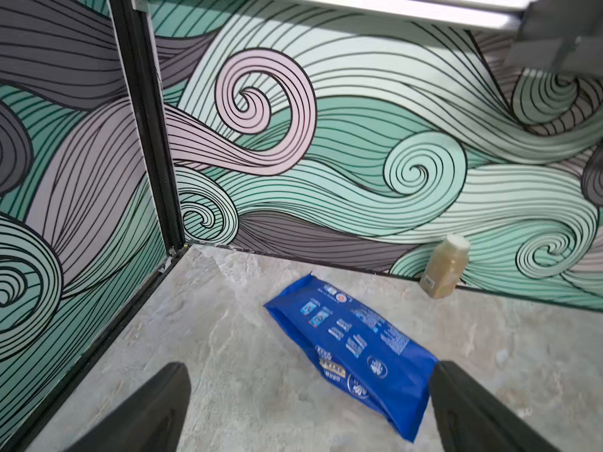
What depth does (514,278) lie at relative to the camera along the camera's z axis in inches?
19.42

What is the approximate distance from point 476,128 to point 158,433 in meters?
0.485

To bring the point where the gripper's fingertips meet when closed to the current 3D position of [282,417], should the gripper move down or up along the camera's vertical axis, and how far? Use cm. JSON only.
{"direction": "down", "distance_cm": 14.7}

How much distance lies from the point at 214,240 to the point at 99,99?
284mm

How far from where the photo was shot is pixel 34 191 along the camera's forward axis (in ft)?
0.923

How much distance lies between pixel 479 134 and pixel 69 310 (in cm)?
63.1

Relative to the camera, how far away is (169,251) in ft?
1.713

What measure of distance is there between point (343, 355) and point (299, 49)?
39.1cm

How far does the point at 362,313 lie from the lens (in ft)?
1.179

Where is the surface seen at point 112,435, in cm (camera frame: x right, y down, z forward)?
(-4.6, 4.9, 6.3)

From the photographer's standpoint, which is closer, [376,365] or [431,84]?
[376,365]

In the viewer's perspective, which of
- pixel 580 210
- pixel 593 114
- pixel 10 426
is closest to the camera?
pixel 10 426

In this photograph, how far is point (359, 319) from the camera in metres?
0.349

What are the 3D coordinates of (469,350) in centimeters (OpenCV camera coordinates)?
(25.2, 17.6, 36.9)

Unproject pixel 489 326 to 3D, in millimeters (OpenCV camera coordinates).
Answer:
(316, 157, 411)

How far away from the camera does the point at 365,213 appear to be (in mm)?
473

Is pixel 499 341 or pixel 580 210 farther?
pixel 580 210

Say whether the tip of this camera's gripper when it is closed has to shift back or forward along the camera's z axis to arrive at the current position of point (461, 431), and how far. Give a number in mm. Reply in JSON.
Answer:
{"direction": "back", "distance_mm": 19}

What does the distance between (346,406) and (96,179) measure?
0.424 meters

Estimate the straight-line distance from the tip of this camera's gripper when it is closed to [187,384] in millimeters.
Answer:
46

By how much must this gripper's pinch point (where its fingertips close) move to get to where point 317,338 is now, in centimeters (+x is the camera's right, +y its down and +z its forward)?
(1.7, 8.2, 22.3)

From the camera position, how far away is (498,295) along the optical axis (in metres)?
0.500

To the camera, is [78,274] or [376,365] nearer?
[376,365]

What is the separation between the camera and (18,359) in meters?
0.287

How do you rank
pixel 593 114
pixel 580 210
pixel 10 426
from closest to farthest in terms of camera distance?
pixel 10 426 < pixel 593 114 < pixel 580 210

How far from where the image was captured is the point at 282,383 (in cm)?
30.8

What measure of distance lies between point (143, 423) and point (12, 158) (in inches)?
12.75
